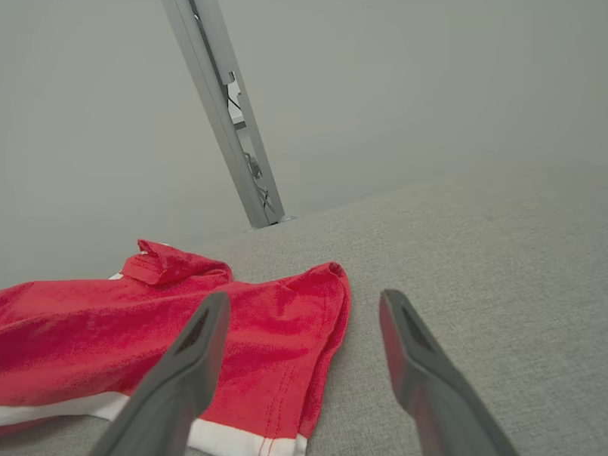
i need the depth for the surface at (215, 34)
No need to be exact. About 583mm
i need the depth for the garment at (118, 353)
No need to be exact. About 221mm
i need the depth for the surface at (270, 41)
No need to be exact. About 592mm
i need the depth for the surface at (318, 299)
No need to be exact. About 246mm
